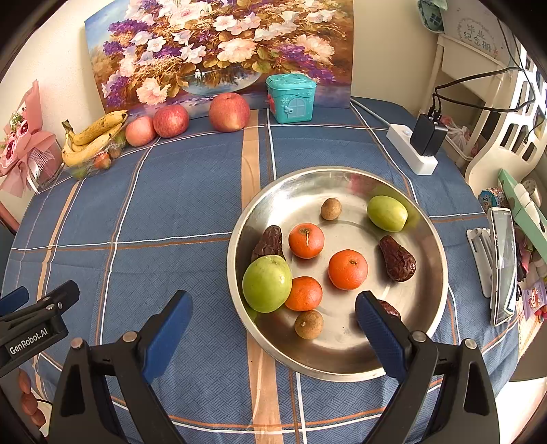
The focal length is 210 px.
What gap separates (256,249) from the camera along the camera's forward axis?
19.5 cm

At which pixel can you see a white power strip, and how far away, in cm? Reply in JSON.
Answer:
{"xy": [410, 150], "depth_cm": 28.3}

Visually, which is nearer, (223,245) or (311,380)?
(311,380)

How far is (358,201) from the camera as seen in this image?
25.3cm

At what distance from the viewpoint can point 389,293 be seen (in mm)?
196

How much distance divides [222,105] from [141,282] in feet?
1.00

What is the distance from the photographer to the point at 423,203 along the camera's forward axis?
24.9 centimetres

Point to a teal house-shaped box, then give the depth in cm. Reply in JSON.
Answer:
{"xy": [290, 97], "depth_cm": 31.0}

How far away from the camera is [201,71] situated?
0.32m

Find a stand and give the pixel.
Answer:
[482, 259]

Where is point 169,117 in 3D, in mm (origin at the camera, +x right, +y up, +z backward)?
(-200, 229, -326)

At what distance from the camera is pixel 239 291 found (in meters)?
0.18

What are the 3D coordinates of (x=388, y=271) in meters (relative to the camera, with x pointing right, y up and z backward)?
(0.122, -0.039, -0.195)

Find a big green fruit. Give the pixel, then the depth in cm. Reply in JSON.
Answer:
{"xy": [267, 284], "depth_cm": 15.4}

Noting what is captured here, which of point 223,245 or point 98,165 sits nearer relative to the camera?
point 223,245

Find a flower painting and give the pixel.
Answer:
[218,47]

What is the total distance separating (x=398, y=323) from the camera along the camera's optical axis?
7.3 cm

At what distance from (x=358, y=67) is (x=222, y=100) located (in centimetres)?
35.7

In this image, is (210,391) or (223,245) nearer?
(210,391)

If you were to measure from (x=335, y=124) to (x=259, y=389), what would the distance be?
17.02 inches

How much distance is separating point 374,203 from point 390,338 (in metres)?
0.19

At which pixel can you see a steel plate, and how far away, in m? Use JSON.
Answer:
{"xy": [424, 220], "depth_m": 0.203}

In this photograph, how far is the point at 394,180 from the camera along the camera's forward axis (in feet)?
0.86
